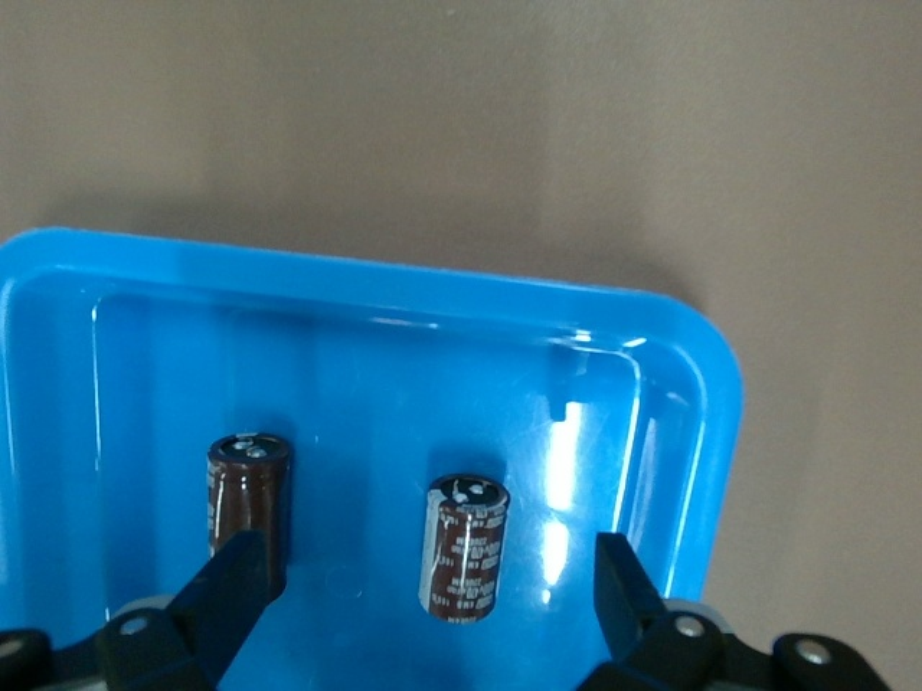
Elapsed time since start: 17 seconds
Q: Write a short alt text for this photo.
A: Two dark brown cylindrical components sit in a glossy blue tray between black gripper fingers.
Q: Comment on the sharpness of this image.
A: Slightly soft and grainy
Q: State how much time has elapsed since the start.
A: 17 seconds
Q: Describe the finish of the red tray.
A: The tray is actually blue, and its finish is smooth and shiny.
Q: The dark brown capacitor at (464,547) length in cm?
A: about 5.2cm
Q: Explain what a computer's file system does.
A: A file system organizes how data is stored, named and retrieved on a storage device.
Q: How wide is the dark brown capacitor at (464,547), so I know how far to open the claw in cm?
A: about 2.8cm
